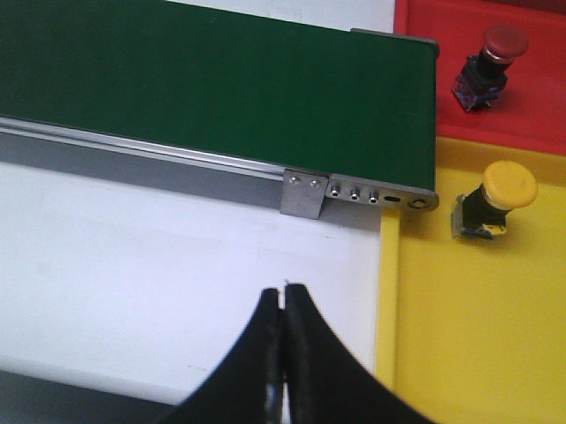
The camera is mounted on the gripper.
1. Need depth of the yellow button at (x=509, y=185) from the camera. (in centimetres)
31.3 centimeters
2. how much distance between gripper fingers and the red tray at (x=527, y=117)
(in centimetres)
42.0 centimeters
3. What's the move from fingertips to the red button at (x=506, y=41), per gripper axis, in centimetres?
right by 18.8 centimeters, up by 6.7 centimeters and forward by 30.4 centimeters
4. In the wrist view, how should the gripper be shifted to sit in line with the yellow tray at (x=470, y=349), in centimetres?
right by 13.9 centimeters and down by 14.8 centimeters
5. Left of the end effector or right of it, where's the yellow button at (x=509, y=185)?
right
